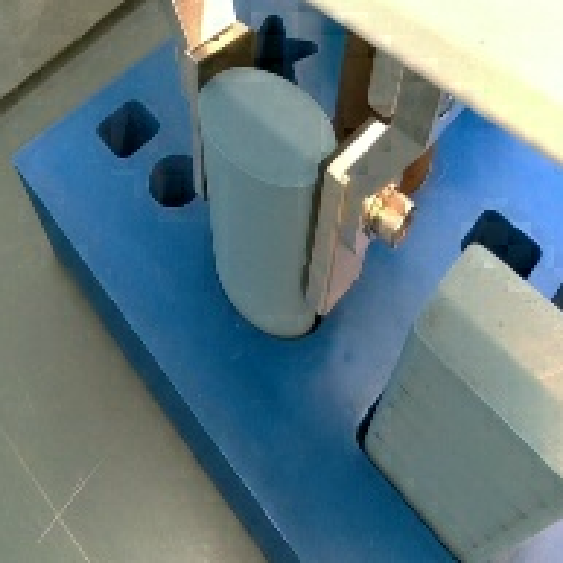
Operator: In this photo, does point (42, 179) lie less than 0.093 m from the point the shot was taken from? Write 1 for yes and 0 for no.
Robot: 0
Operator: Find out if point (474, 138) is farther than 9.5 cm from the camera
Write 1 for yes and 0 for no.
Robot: 1
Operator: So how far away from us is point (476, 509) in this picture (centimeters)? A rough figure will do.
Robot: It's roughly 11 cm from the lens.
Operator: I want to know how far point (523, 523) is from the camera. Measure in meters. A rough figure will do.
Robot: Approximately 0.10 m.
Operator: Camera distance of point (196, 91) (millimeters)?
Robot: Point (196, 91) sits about 142 mm away.
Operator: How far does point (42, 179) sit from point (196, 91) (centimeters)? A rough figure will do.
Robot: Around 8 cm.
